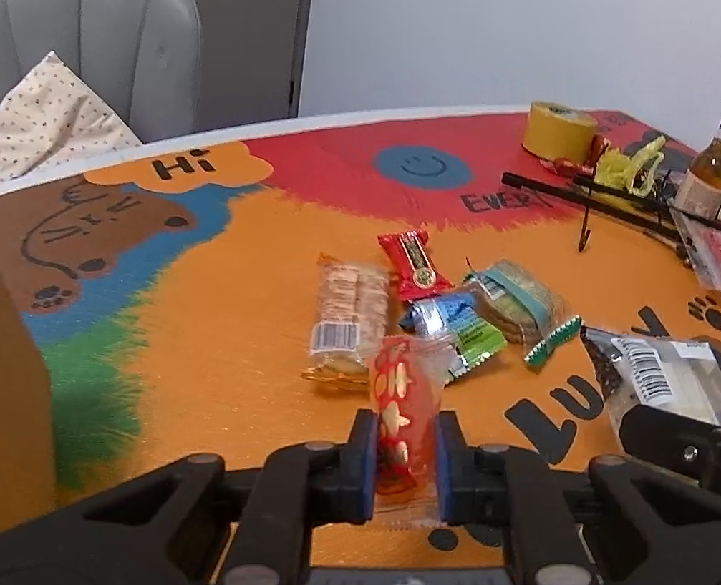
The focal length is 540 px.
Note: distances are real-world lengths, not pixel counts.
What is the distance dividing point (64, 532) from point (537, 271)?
361mm

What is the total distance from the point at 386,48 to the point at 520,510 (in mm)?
1555

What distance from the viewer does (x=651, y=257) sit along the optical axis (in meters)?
0.42

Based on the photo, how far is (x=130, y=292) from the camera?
30.9 centimetres

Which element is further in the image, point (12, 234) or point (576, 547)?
point (12, 234)

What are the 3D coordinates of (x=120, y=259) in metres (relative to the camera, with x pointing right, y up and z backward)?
(-0.160, 0.022, -0.331)

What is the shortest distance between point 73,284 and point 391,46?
1341 millimetres

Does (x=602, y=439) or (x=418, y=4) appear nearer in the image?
(x=602, y=439)

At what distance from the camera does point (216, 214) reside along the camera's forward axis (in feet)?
1.26

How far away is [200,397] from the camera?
0.26 metres

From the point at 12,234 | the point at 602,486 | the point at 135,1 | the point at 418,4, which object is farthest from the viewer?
the point at 418,4

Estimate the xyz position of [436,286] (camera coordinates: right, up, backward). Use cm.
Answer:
(4.6, 0.4, -32.1)

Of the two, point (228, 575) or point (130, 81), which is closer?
point (228, 575)

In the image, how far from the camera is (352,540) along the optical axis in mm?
208

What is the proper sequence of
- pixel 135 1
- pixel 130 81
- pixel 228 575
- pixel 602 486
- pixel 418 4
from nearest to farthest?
pixel 228 575 → pixel 602 486 → pixel 135 1 → pixel 130 81 → pixel 418 4

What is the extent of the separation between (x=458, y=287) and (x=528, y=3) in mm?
933

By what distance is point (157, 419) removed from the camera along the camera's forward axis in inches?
9.57

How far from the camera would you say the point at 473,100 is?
3.933 ft

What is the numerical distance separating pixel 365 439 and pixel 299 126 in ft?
1.51

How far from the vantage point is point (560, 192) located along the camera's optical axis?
461 mm

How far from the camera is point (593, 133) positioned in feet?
1.72

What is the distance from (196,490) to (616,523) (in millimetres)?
72

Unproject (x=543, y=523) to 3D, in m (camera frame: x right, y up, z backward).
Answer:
(0.027, -0.036, -0.073)
